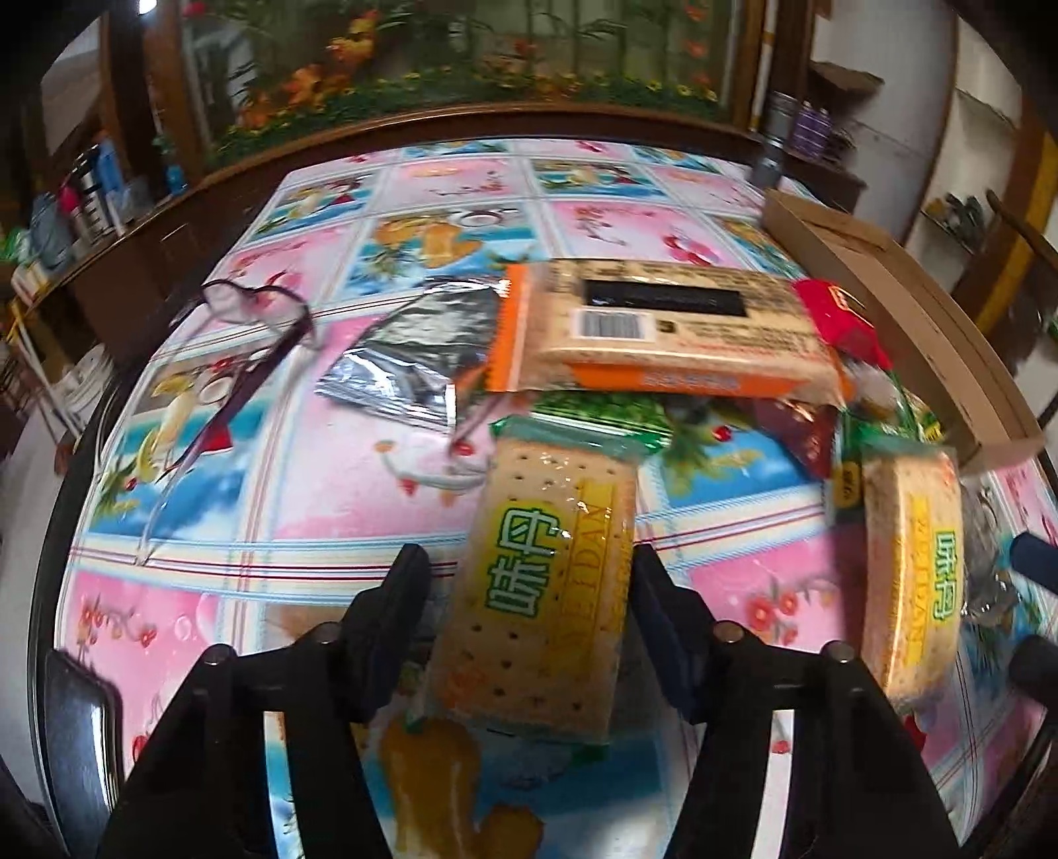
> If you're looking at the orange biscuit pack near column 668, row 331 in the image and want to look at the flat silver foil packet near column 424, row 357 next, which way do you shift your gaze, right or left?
left
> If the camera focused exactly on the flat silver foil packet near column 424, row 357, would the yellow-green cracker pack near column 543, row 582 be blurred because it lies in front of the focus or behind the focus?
in front of the focus
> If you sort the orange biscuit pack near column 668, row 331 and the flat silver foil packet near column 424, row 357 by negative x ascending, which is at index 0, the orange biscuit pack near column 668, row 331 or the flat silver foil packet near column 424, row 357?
the orange biscuit pack
